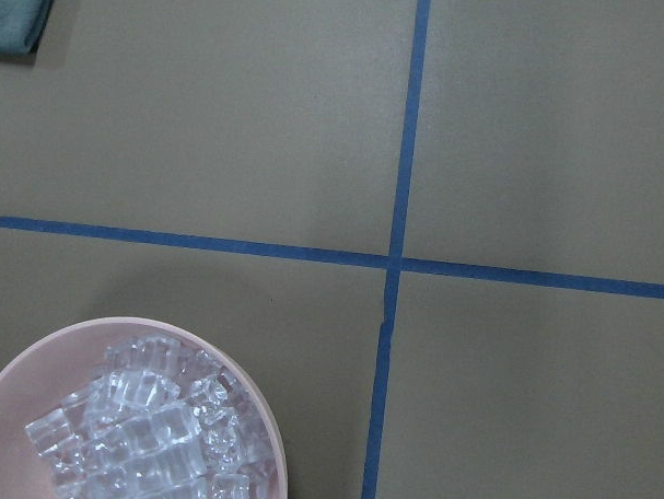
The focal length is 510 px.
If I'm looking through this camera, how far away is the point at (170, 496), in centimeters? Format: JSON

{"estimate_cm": 32.1}

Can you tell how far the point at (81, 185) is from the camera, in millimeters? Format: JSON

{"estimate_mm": 423}

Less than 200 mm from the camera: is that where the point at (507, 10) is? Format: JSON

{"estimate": false}

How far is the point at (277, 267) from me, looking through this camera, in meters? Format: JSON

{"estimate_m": 0.392}

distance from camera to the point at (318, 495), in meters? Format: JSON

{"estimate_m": 0.364}

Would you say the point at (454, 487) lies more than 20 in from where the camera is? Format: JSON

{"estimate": false}

